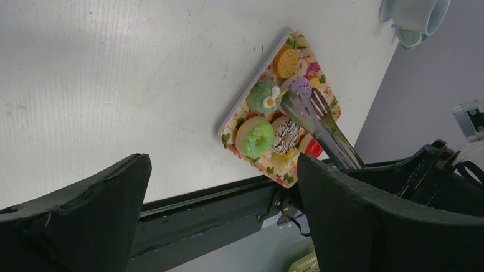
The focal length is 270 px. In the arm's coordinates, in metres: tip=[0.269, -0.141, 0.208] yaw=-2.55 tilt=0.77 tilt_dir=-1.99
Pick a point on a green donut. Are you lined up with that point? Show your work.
Green donut: pixel (261, 93)
Where the gripper would land if lowered vertically: (106, 76)
Gap right in the image ~ 0.204 m
Gap up in the image ~ -0.061 m
Image right, in the arm's axes = (cos(yaw), sin(yaw)) = (cos(-2.55), sin(-2.55)) = (-0.830, -0.558)
Image up, in the arm's axes = (-sin(yaw), cos(yaw)) = (0.558, -0.830)
Move = gap right * image right + gap up * image up = 0.204 * (-0.830, -0.558) + (-0.061) * (0.558, -0.830) = (-0.203, -0.063) m
Target = tip + move = (0.269, -0.141) + (-0.203, -0.063) = (0.066, -0.204) m
Distance to move = sqrt((-0.203)**2 + (-0.063)**2) = 0.213 m
Lined up (within 0.02 m)? 0.213 >= 0.02, so no
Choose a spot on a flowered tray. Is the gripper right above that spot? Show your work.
Flowered tray: pixel (307, 69)
Where the gripper would land if lowered vertically: (106, 76)
Gap right in the image ~ 0.338 m
Gap up in the image ~ -0.055 m, after correcting for the viewing angle (in raw pixels, the point is above the landing spot)
Image right, in the arm's axes = (cos(yaw), sin(yaw)) = (cos(-2.55), sin(-2.55)) = (-0.830, -0.558)
Image up, in the arm's axes = (-sin(yaw), cos(yaw)) = (0.558, -0.830)
Move = gap right * image right + gap up * image up = 0.338 * (-0.830, -0.558) + (-0.055) * (0.558, -0.830) = (-0.311, -0.143) m
Target = tip + move = (0.269, -0.141) + (-0.311, -0.143) = (-0.042, -0.284) m
Distance to move = sqrt((-0.311)**2 + (-0.143)**2) = 0.342 m
Lined up (within 0.02 m)? 0.342 >= 0.02, so no
